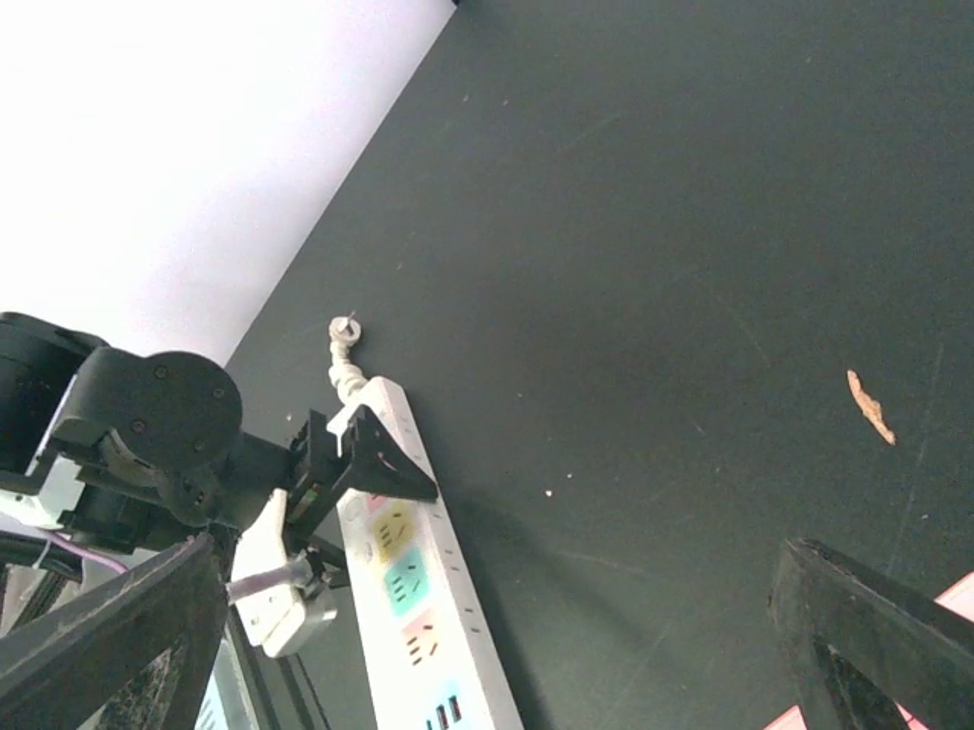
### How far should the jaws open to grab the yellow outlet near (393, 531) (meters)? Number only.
0.035

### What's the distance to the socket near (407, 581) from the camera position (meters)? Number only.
0.377

